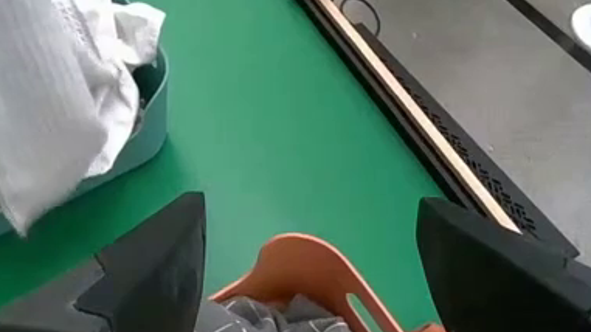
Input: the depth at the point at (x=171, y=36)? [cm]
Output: 65.6 centimeters or so.
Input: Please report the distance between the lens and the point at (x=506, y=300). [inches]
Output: It's 3.0 inches away.
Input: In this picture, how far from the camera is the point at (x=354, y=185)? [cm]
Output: I'd estimate 56.6 centimeters.
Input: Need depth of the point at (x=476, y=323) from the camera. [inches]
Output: I'd estimate 3.4 inches.
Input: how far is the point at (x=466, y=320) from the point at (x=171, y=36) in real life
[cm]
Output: Around 63.1 centimeters, point to point.
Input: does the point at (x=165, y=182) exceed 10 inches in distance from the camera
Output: yes
